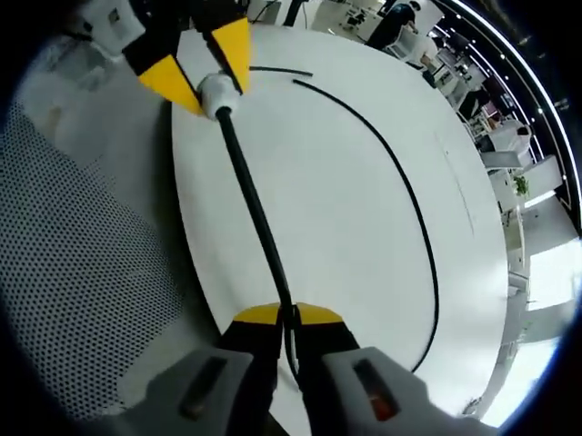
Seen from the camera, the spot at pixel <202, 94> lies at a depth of 8 centimeters.
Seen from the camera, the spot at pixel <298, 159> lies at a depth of 21 centimeters.
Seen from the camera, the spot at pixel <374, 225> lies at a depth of 22 centimeters.
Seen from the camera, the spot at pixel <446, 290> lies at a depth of 24 centimeters.
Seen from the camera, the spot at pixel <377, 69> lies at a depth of 38 centimeters.
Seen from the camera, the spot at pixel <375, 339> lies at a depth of 19 centimeters.
